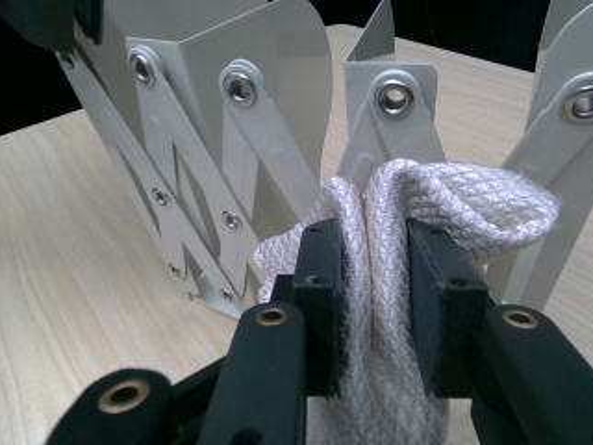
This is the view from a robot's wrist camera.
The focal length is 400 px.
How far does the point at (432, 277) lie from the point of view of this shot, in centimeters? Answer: 7.1 centimeters
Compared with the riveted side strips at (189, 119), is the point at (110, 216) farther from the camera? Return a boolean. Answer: true
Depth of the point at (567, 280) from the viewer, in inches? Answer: 8.9 inches
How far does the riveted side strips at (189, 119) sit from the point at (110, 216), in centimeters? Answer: 21.0 centimeters
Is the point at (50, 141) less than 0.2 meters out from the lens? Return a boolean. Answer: false
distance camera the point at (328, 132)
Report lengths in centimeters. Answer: 38.7 centimeters
